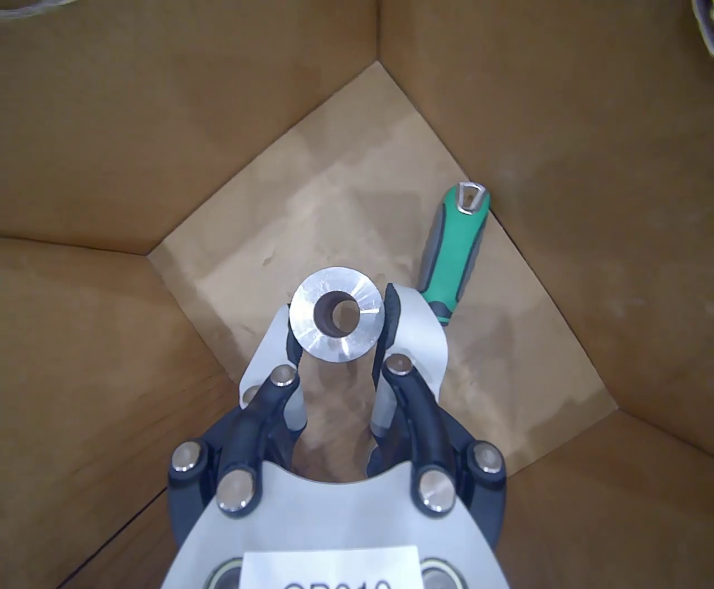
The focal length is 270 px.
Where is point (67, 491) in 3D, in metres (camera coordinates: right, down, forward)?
(-0.105, 0.070, 0.090)

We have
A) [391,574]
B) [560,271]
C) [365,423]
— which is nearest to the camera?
[391,574]

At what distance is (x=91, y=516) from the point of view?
3.64 inches

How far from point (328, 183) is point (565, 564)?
249mm

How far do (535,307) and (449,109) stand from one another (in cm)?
13.1

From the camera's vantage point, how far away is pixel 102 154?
115mm

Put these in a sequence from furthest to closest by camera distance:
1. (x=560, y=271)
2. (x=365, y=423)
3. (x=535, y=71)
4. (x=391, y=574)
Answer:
(x=365, y=423)
(x=560, y=271)
(x=535, y=71)
(x=391, y=574)

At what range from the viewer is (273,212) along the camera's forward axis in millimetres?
187

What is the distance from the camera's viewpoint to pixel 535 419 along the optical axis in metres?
0.182

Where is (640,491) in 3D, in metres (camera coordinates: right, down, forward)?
(0.150, 0.100, 0.130)

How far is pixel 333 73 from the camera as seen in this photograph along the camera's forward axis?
15.6cm

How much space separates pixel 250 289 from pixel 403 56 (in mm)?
172

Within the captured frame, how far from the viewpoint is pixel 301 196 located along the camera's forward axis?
0.184 metres

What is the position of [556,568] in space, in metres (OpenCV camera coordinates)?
(0.102, 0.135, 0.126)

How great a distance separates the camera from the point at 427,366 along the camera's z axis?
8.9 cm

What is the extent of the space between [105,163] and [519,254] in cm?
23.4

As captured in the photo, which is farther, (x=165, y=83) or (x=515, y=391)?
(x=515, y=391)

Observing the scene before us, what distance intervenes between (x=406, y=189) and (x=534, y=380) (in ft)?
0.500

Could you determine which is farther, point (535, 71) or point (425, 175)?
point (425, 175)

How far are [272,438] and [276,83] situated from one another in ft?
0.553

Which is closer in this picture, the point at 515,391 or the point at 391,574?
the point at 391,574

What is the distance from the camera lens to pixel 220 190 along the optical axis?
187 millimetres

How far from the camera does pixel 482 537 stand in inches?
2.08
